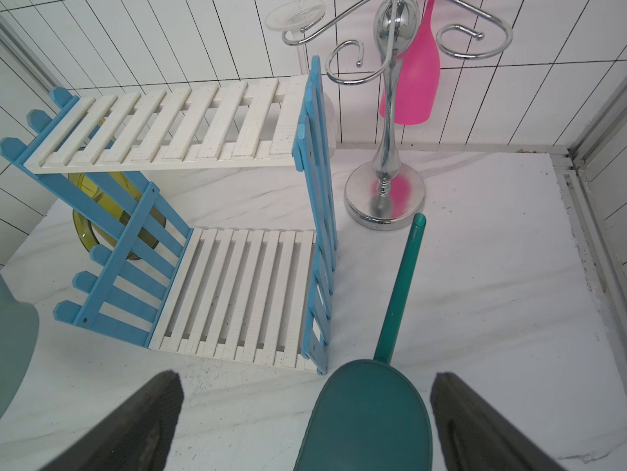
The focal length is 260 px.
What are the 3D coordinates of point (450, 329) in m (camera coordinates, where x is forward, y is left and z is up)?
(0.381, -0.195, -0.126)

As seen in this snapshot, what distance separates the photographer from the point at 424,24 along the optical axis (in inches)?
14.27

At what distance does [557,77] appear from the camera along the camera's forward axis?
0.448 metres

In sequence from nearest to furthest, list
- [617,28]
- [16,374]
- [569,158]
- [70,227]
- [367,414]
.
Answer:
1. [367,414]
2. [16,374]
3. [617,28]
4. [569,158]
5. [70,227]

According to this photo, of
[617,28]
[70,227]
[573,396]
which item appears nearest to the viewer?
[573,396]

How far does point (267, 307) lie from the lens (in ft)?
1.432

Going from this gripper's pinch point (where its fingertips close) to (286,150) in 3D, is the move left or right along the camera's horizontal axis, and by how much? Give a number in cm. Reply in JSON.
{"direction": "left", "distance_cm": 1.9}

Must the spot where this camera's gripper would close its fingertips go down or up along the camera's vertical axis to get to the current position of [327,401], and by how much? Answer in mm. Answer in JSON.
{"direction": "down", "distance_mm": 68}

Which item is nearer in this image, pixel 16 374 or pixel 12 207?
pixel 16 374

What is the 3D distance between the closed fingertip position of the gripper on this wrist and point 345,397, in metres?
0.127

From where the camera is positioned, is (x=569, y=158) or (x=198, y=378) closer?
(x=198, y=378)

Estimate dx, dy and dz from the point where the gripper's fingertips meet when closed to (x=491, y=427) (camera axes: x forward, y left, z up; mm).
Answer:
(-25, -48, 4)

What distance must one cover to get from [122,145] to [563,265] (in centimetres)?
59.0

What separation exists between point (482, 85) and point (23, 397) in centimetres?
92.6

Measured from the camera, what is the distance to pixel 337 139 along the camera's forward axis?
0.640 metres

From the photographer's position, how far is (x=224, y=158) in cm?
21.2

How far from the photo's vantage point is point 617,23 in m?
0.383

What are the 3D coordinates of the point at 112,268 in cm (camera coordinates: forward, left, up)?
(35.2, 27.5, -4.2)

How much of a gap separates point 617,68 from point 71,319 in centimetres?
84.3

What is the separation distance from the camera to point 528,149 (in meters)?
0.545

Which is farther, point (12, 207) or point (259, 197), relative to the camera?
point (12, 207)

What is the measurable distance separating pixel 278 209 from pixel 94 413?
0.425m

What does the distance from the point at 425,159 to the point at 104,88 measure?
81.1 cm

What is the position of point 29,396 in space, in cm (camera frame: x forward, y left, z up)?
(41.6, 46.2, -24.4)

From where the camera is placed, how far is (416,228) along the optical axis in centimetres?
27.1

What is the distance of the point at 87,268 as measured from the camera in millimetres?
536

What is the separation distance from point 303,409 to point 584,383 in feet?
1.148
